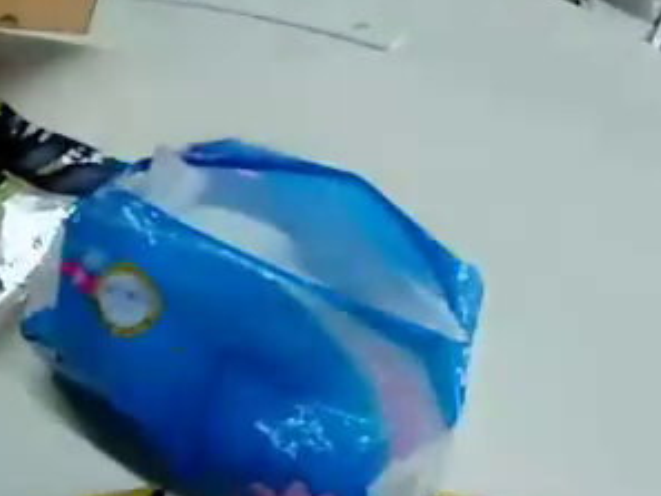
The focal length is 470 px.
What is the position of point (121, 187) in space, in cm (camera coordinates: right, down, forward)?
(-6.0, -1.8, 12.5)

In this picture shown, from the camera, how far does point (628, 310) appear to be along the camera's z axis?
0.671 ft

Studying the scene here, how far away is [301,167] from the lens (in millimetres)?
125

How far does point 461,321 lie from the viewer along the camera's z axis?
0.381ft

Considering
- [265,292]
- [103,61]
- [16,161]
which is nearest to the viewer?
[265,292]

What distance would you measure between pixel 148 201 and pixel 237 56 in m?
0.24

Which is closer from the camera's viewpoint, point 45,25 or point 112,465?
point 112,465

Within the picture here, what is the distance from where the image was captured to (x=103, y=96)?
0.27 metres

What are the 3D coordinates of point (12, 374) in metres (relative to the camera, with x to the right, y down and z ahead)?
(-0.118, 0.046, 0.141)

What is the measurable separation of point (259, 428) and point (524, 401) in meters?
0.11

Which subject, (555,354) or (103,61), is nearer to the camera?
(555,354)

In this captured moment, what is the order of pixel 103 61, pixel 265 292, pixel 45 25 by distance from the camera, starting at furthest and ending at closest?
pixel 103 61 > pixel 45 25 > pixel 265 292

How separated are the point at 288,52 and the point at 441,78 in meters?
0.12

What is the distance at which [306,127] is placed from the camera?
10.49 inches

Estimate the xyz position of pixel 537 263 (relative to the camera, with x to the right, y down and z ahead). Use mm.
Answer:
(102, 7, 216)

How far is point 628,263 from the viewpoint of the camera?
22.8 centimetres

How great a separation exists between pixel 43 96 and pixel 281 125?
174mm

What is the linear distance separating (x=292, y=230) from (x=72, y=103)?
0.778ft

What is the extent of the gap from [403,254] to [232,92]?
0.698 ft

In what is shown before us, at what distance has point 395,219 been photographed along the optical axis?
12.3 cm

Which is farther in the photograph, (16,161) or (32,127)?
(32,127)

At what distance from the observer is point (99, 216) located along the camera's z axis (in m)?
0.12

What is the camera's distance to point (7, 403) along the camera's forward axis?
133mm
